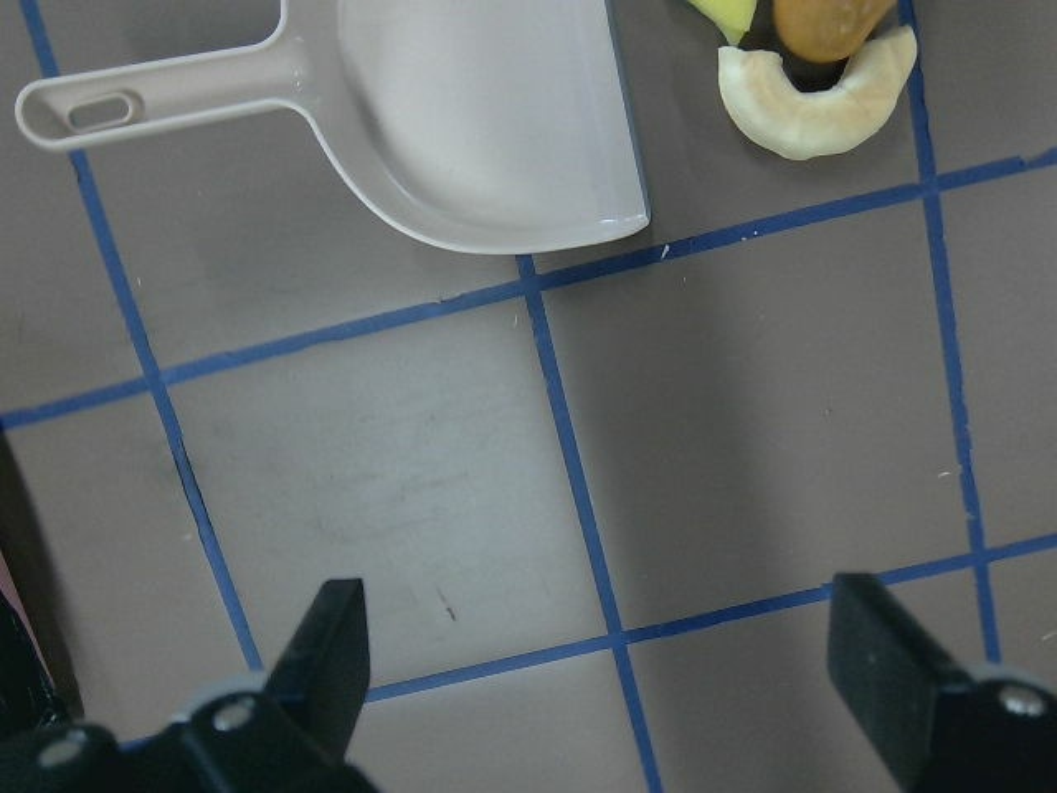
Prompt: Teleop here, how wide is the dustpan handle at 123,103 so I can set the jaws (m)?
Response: 0.031 m.

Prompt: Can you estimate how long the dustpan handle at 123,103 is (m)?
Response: 0.137 m.

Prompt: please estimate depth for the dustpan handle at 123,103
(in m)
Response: 0.373 m.

